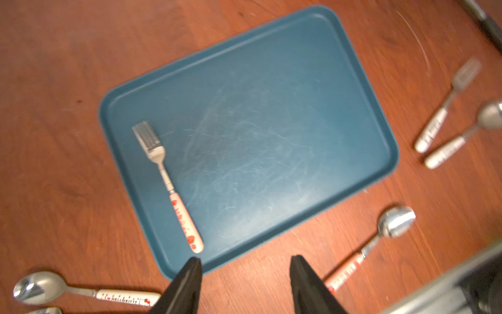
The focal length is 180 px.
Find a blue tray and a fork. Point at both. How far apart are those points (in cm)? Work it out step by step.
Blue tray: at (263, 115), depth ≈ 26.4 cm
Fork: at (149, 141), depth ≈ 24.6 cm
Offset in the image plane ≈ 16.6 cm
Depth offset = 26.4 − 24.6 = 1.8 cm
Total distance = √(offset in the image plane² + depth offset²) = √(16.6² + 1.8²) = 16.7 cm
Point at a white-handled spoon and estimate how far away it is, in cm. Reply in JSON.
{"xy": [42, 286], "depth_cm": 22.3}
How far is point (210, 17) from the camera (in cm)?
27.3
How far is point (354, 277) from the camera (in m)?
0.262
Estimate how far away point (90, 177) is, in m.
0.247
